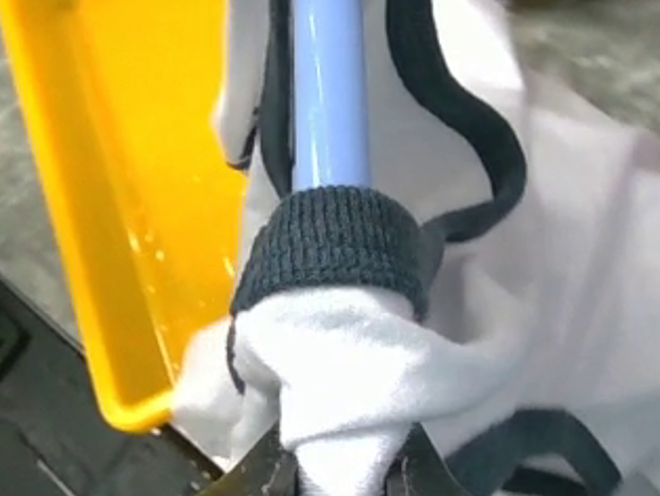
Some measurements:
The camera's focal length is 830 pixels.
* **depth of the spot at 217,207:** 521 mm.
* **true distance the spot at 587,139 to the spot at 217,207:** 242 mm.
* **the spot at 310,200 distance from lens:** 121 mm.
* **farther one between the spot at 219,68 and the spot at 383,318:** The spot at 219,68.
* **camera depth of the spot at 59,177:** 496 mm.
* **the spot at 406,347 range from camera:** 113 mm.
